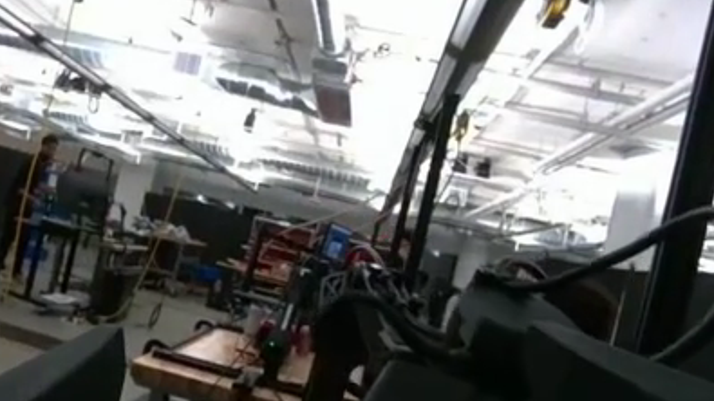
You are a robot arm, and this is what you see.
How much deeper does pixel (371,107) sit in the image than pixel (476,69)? 2.45m
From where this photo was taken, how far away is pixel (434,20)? 4.10m
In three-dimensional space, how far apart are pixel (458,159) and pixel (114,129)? 3.35m
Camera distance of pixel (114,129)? 5.64m
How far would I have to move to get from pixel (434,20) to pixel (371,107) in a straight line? 1.55m
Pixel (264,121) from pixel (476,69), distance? 3.08m
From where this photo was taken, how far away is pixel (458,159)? 5.71m
